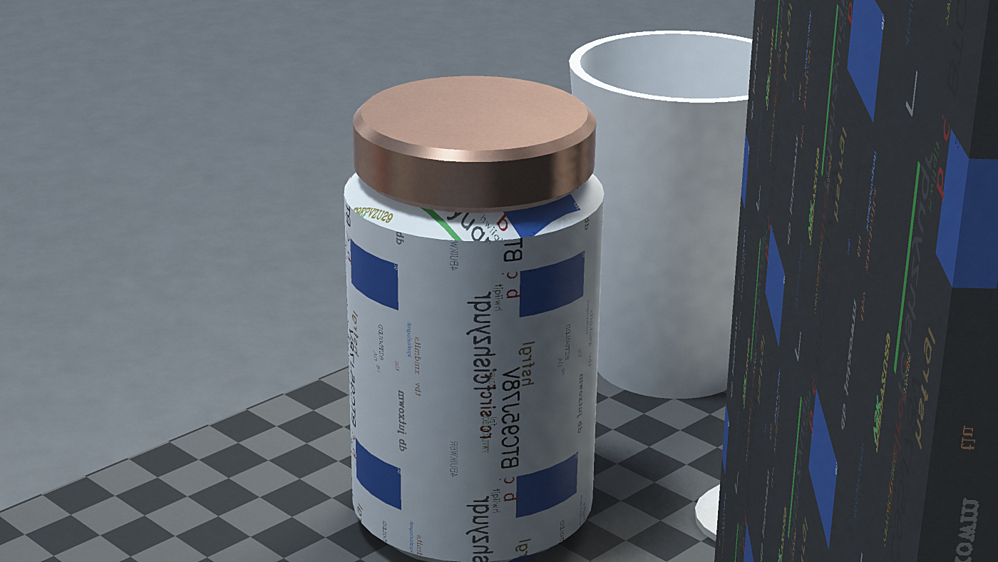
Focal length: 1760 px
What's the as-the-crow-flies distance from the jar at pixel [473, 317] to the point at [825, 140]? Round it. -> 6 inches.
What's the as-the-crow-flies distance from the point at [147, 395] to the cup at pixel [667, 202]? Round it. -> 83 inches.
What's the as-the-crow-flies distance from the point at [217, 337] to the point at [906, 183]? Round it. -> 99 inches.
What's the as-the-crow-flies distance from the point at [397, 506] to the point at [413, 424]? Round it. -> 1 inch.
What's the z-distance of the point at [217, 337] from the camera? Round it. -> 105 inches.
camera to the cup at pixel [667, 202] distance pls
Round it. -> 19 inches.
